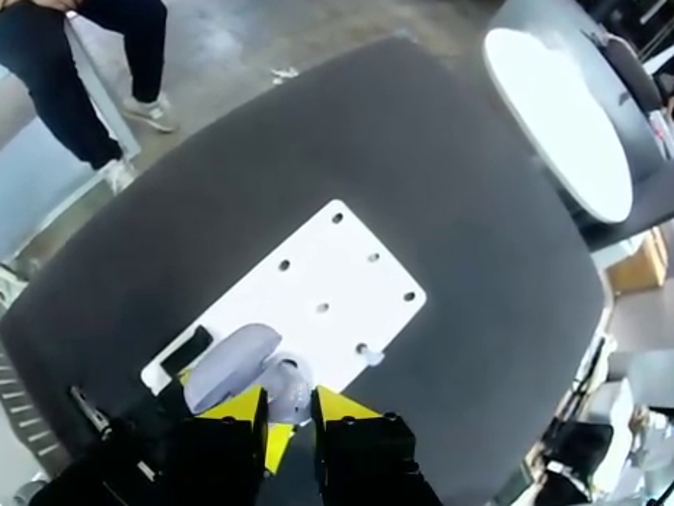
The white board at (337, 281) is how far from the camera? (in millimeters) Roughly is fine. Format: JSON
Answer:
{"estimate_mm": 325}
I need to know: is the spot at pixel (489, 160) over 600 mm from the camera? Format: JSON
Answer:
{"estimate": false}
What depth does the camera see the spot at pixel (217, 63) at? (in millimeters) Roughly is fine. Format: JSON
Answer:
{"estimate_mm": 1184}
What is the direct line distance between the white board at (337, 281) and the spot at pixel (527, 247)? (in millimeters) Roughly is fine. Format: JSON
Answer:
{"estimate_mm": 303}
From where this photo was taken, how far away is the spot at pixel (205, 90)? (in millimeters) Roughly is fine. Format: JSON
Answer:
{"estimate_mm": 1135}
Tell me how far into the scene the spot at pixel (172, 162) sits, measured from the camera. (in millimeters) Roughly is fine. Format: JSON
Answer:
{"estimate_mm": 325}
